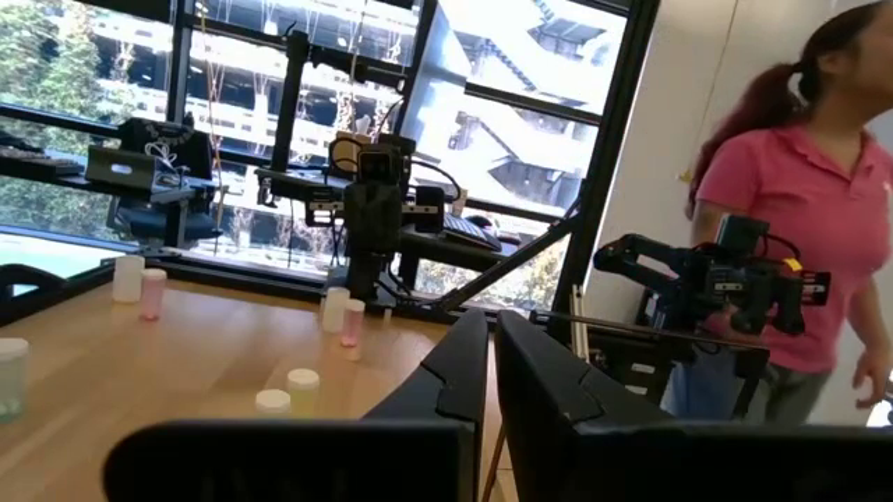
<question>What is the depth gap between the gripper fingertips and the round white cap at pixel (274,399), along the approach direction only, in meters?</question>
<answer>0.202 m</answer>
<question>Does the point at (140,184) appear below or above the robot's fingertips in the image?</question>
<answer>above</answer>
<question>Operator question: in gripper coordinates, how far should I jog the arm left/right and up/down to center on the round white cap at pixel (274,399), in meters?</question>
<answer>left: 0.152 m, down: 0.176 m</answer>
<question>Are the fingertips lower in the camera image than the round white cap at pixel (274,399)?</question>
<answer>no</answer>
